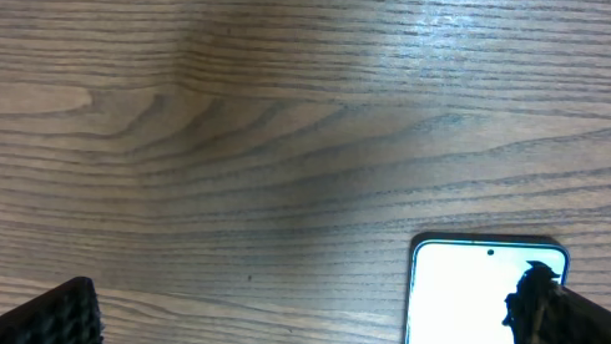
The camera is separated from the spot at x=140, y=309 by 0.251 metres.
From where the picture was taken, the spot at x=409, y=62 is about 0.189 metres away.
The z-distance from the camera to the spot at x=89, y=137 is 0.216 metres.
Measured point to point, the spot at x=444, y=45 and the spot at x=140, y=309 are 0.230 metres apart.
As the crow flies, the spot at x=420, y=54 to the spot at x=545, y=291 is 0.130 metres.
